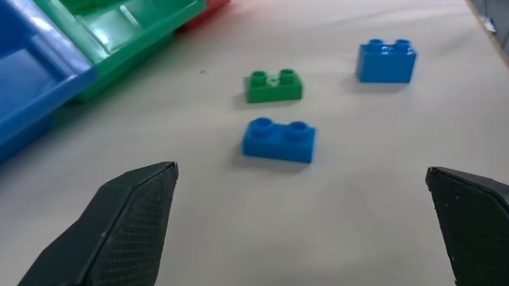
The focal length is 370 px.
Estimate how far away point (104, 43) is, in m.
0.183
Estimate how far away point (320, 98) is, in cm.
21.8
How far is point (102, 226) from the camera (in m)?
0.064
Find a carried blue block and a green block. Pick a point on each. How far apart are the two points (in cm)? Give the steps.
Carried blue block: pixel (32, 68), depth ≈ 15.0 cm
Green block: pixel (265, 87), depth ≈ 20.9 cm
Gap across the image ≈ 9.4 cm
Depth gap = 20.9 - 15.0 = 5.9 cm
Distance = sqrt(gap across the image^2 + depth gap^2) = sqrt(9.4^2 + 5.9^2) = 11.1 cm
